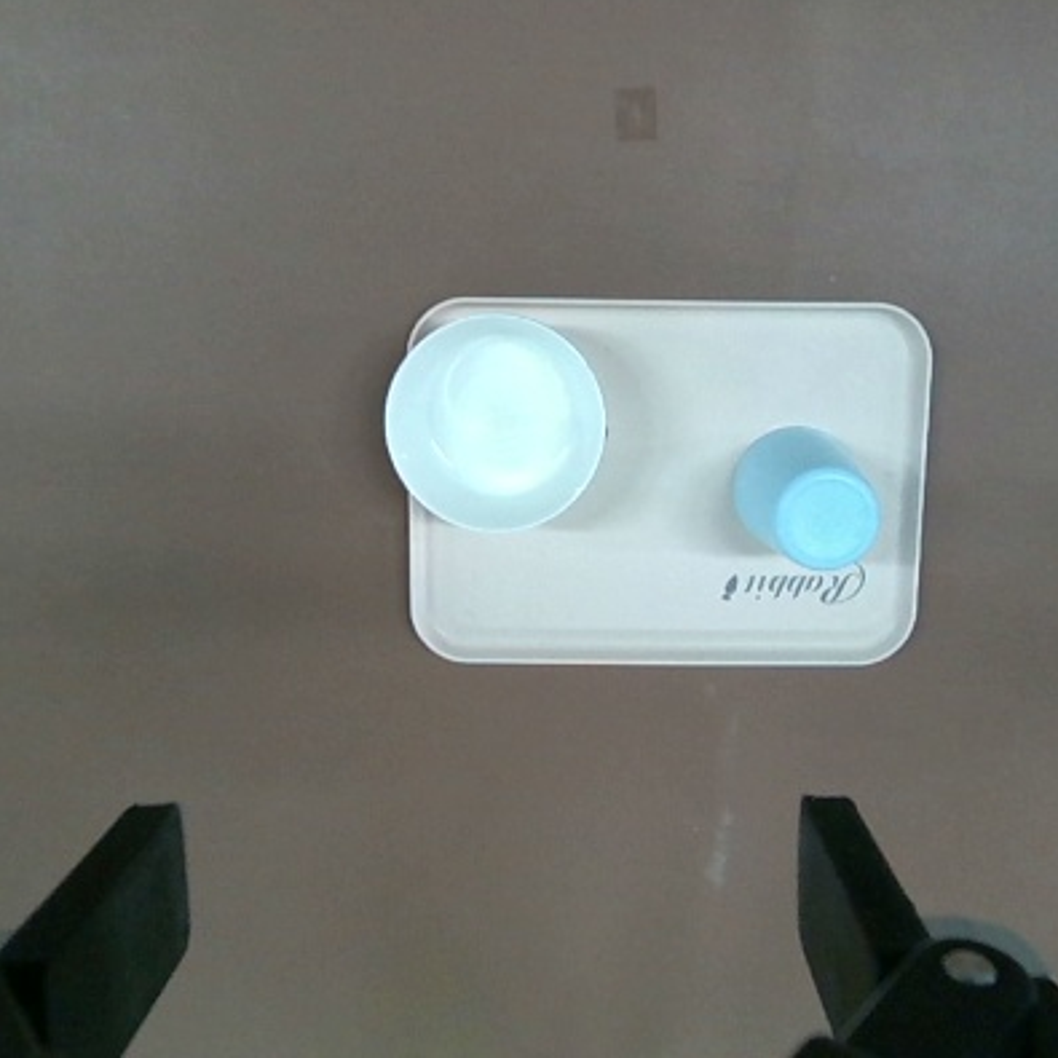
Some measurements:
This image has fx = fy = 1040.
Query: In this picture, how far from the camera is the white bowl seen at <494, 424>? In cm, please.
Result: Around 60.0 cm
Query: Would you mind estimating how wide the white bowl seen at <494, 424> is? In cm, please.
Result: Around 11.9 cm
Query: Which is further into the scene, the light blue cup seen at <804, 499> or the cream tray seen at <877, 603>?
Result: The cream tray
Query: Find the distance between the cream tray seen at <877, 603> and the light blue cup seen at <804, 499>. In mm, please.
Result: Around 135 mm
